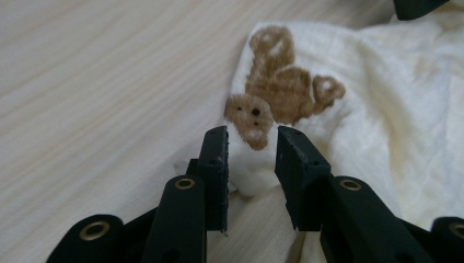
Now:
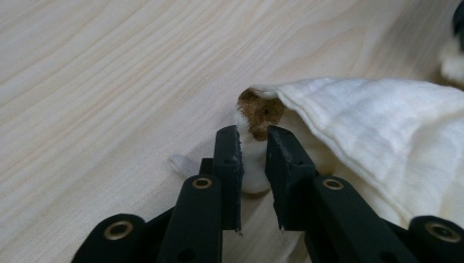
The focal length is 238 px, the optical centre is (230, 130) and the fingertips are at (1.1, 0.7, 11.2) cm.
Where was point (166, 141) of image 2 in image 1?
[172, 149]
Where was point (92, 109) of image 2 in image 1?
[102, 116]
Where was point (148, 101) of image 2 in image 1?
[155, 111]
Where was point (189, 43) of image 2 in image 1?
[194, 58]
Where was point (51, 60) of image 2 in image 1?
[64, 69]
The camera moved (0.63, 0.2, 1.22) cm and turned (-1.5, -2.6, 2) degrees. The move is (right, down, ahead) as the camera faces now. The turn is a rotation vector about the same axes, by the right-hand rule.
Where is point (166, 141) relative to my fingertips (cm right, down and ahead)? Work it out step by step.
In image 1: (172, 149)
Lens distortion: small
Without the rotation = (172, 149) rotated by (1.5, 2.6, -2) degrees = (184, 144)
Parallax in x = 184 - 166 = 18 px
Pixels from centre = 184 - 230 = -46 px
Depth = (focal length * move right - pixels from centre * move ahead) / parallax = (238 * 0.63 - (-46) * 1.22) / 18 = (149.94 - (-56.12)) / 18 = 206.06 / 18 = 11.4 cm
Right of the camera = (x - centre x) * depth / focal length = (166 - 230) * 11.4 / 238 = -3.1 cm
Down from the camera = (y - centre y) * depth / focal length = (141 - 130) * 11.4 / 238 = 0.5 cm
Offset = (right, down, depth) - fingertips = (-3.1, 0.5, 11.4) - (1.1, 0.7, 11.2) = (-4.2, -0.2, 0.2) cm
Between the fingers? maybe
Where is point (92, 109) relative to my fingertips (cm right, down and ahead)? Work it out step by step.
In image 1: (102, 116)
Lens distortion: small
Without the rotation = (102, 116) rotated by (1.5, 2.6, -2) degrees = (115, 114)
Parallax in x = 115 - 92 = 23 px
Pixels from centre = 115 - 230 = -115 px
Depth = (focal length * move right - pixels from centre * move ahead) / parallax = (238 * 0.63 - (-115) * 1.22) / 23 = (149.94 - (-140.3)) / 23 = 290.24 / 23 = 12.6 cm
Right of the camera = (x - centre x) * depth / focal length = (92 - 230) * 12.6 / 238 = -7.3 cm
Down from the camera = (y - centre y) * depth / focal length = (109 - 130) * 12.6 / 238 = -1.1 cm
Offset = (right, down, depth) - fingertips = (-7.3, -1.1, 12.6) - (1.1, 0.7, 11.2) = (-8.4, -1.8, 1.4) cm
Between the fingers? no
